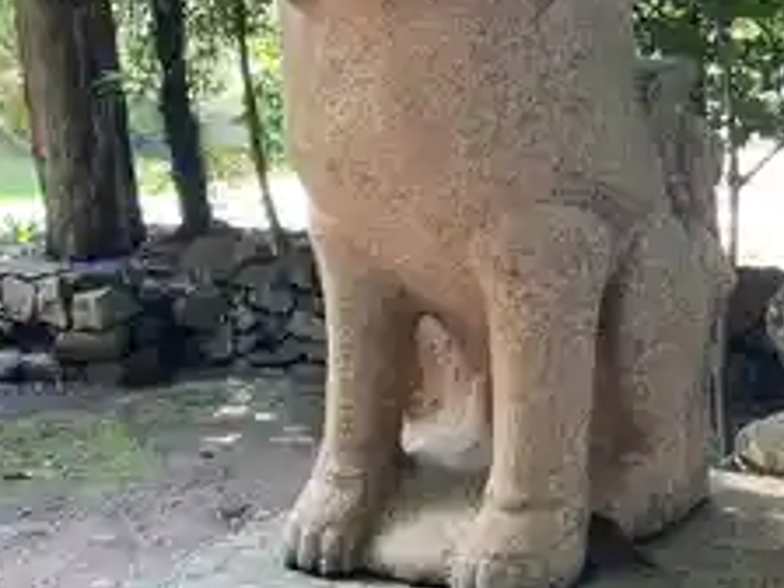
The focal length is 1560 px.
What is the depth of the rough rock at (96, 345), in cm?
620.3
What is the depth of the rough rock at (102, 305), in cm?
618.0
